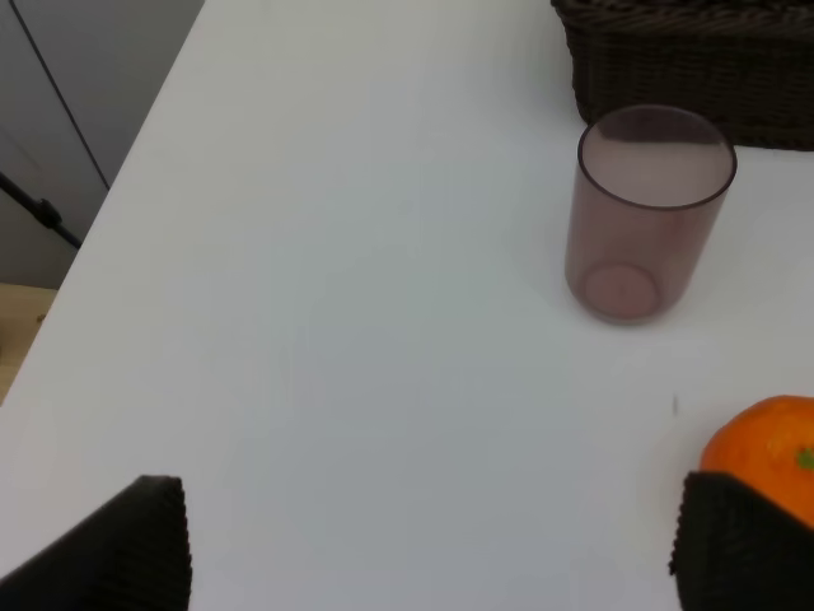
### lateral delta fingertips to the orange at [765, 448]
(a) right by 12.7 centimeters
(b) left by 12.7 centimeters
a

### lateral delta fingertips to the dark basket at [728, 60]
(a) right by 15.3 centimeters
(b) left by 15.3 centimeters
a

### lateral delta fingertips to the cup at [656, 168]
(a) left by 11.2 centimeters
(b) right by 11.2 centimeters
b

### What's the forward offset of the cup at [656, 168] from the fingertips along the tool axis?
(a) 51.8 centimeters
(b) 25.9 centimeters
b

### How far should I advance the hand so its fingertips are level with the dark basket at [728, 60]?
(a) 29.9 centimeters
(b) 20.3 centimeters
a

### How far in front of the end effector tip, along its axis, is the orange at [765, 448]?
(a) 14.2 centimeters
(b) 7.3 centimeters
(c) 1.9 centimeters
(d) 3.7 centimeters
a

